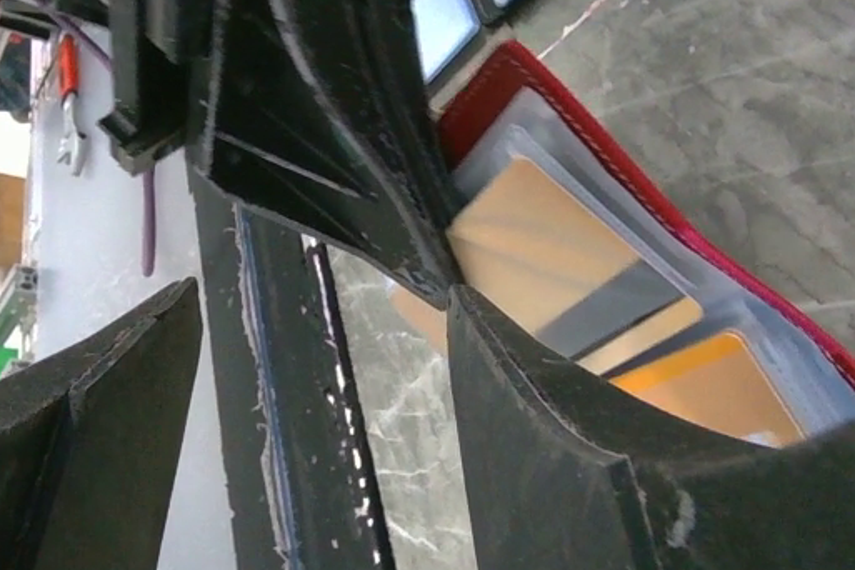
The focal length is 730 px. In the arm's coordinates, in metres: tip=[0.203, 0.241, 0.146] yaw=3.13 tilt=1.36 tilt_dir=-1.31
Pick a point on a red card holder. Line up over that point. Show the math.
Red card holder: pixel (514, 70)
Where the gripper would land: (674, 361)
Error right in the picture ≈ 0.024 m (as if seen from straight overhead; perspective puts the point's pixel left of the landing spot)
Error up in the picture ≈ 0.056 m
Picture right, in the arm's axes = (cos(yaw), sin(yaw)) = (cos(3.13), sin(3.13)) = (-1.000, 0.012)
Picture up, in the arm's axes = (-sin(yaw), cos(yaw)) = (-0.012, -1.000)
Move = error right * picture right + error up * picture up = 0.024 * (-1.000, 0.012) + 0.056 * (-0.012, -1.000) = (-0.025, -0.056) m
Target = tip + move = (0.203, 0.241) + (-0.025, -0.056) = (0.178, 0.185) m
Distance to move = sqrt((-0.025)^2 + (-0.056)^2) = 0.061 m
Lined up already (within 0.02 m)? 0.061 >= 0.02, so no
